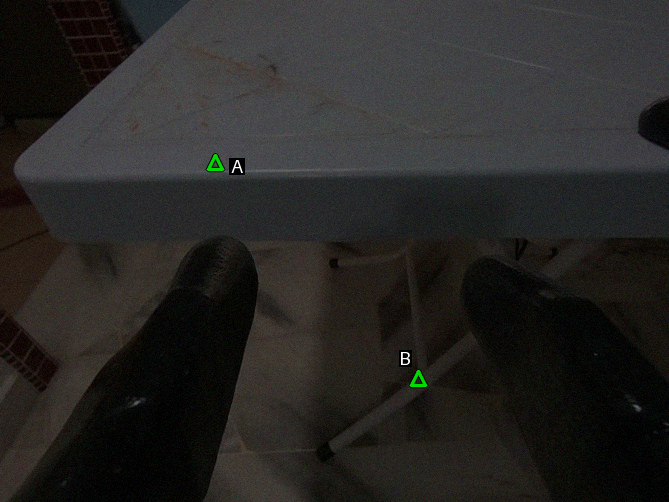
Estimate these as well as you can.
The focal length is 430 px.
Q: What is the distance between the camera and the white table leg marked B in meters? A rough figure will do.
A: It's 0.76 metres away.
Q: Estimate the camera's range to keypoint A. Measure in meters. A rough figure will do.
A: The depth is 0.20 metres.
